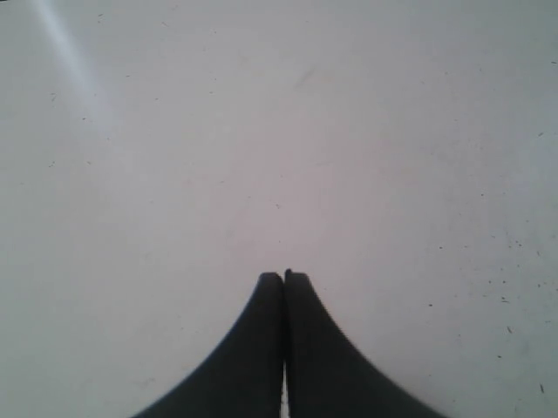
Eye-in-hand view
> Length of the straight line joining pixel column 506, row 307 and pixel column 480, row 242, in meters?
roughly 0.04 meters
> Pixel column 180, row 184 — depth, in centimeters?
The depth is 34 centimeters.
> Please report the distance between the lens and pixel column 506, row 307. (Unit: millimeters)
The depth is 244 millimeters.
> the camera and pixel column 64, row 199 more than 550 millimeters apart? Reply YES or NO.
NO.
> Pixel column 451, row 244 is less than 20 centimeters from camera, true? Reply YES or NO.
NO.
